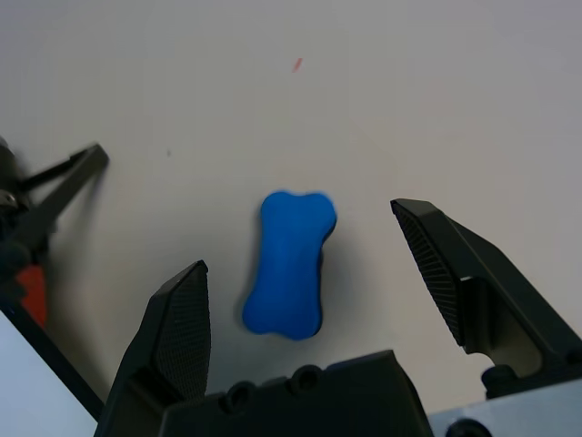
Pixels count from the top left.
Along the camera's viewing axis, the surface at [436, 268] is 3.7 inches out.
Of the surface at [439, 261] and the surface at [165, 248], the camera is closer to the surface at [439, 261].
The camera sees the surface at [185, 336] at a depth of 3.9 inches.
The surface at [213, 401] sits 2.5 inches from the camera.
